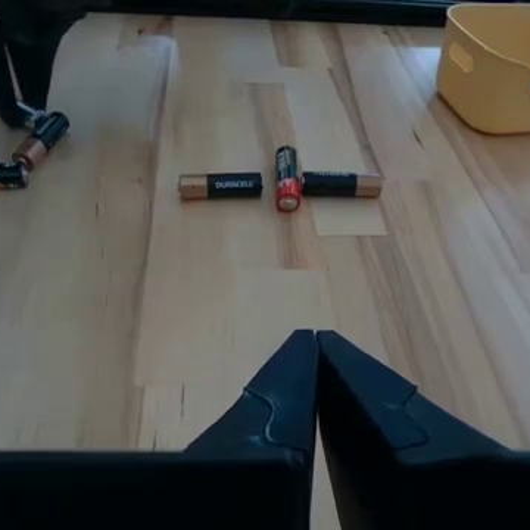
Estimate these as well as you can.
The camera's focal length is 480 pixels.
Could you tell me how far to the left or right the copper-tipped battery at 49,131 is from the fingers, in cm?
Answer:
left by 14.7 cm
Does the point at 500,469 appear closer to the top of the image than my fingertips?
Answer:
no
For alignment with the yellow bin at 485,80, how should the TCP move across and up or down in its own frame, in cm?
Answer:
right by 14.4 cm / up by 6.2 cm
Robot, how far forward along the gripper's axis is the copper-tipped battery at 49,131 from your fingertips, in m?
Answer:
around 0.215 m
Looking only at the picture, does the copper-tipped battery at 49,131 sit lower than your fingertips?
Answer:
no
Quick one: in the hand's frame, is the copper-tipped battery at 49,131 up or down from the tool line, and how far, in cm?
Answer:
up by 3.1 cm
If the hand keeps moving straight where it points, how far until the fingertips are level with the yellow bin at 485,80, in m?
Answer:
around 0.264 m
